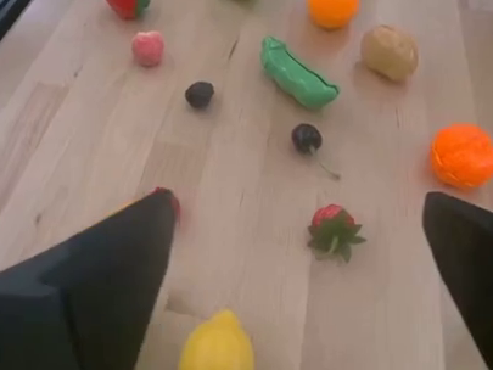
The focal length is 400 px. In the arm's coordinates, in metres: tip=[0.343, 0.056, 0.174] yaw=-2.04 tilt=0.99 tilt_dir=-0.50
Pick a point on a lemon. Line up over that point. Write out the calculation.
Lemon: at (218, 343)
Going straight down, the gripper lands at: (259, 341)
Gap right in the image: about -0.025 m
Gap up in the image: about -0.008 m
Image right, in the arm's axes = (cos(yaw), sin(yaw)) = (cos(-2.04), sin(-2.04)) = (-0.452, -0.892)
Image up, in the arm's axes = (-sin(yaw), cos(yaw)) = (0.892, -0.452)
Move = gap right * image right + gap up * image up = -0.025 * (-0.452, -0.892) + (-0.008) * (0.892, -0.452) = (0.004, 0.026) m
Target = tip + move = (0.343, 0.056) + (0.004, 0.026) = (0.347, 0.082) m
Length of the move = sqrt(0.004^2 + 0.026^2) = 0.026 m
Lined up before moving (within 0.02 m)? 0.026 >= 0.02, so no
